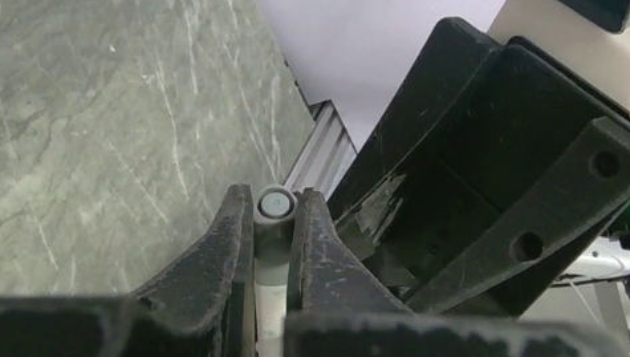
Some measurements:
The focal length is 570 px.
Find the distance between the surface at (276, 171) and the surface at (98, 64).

24.1 cm

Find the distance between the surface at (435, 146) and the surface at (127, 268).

27.2 cm

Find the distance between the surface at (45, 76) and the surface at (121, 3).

11.3 cm

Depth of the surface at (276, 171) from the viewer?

61.2 cm

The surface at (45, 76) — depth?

37.3 cm

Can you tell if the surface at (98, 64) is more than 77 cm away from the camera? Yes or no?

no

